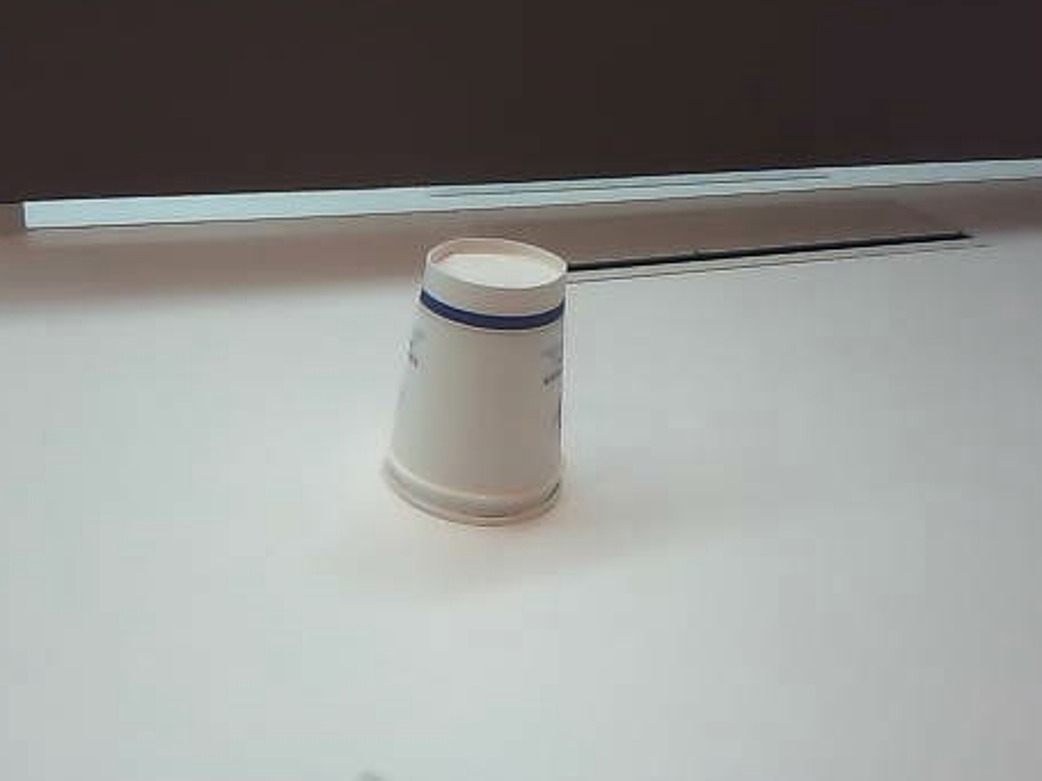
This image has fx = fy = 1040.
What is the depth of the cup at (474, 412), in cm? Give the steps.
Real span ≈ 11.1 cm
Endpoints: (471, 520), (480, 239)
Apparent span = √((480 - 471)² + (520 - 239)²) = 281 px
Depth = focal length × real span / apparent span = 1040 × 11.1 / 281 = 41.1 cm
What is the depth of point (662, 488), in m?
0.447
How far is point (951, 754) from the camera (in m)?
0.323
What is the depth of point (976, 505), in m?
0.457
